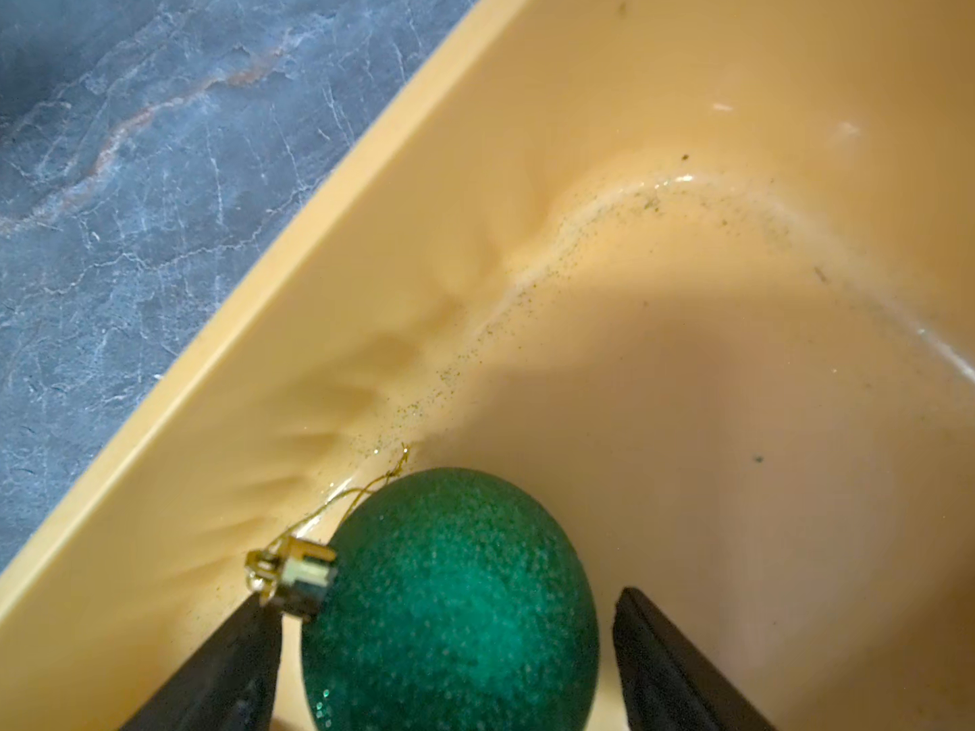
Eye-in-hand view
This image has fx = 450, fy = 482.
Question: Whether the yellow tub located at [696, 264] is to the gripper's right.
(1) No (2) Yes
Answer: 2

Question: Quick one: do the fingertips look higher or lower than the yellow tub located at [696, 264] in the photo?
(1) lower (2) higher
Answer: 1

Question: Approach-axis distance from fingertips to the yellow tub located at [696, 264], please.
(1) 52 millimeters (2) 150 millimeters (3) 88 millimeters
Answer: 1

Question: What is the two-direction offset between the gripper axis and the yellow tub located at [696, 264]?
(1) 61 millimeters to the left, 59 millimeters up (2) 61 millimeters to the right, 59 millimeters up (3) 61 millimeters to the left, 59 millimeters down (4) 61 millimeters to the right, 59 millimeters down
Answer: 2

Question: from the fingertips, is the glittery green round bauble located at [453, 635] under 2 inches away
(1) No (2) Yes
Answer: 2

